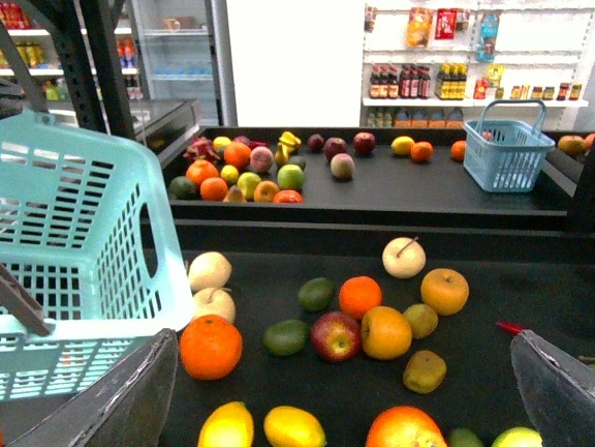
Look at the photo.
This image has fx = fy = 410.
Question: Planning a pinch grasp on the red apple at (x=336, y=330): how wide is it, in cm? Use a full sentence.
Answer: Side to side, the width of the red apple at (x=336, y=330) is about 7.7 centimetres.

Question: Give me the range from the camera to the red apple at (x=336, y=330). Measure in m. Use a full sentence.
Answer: From the viewpoint of this photo, the red apple at (x=336, y=330) is 0.634 metres away.

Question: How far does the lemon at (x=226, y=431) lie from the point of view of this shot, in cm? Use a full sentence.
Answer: Along the camera's viewing axis, the lemon at (x=226, y=431) is 50.2 centimetres out.

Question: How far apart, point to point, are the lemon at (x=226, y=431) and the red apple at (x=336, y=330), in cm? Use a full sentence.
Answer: The vector from the lemon at (x=226, y=431) to the red apple at (x=336, y=330) has a length of 21.9 centimetres.

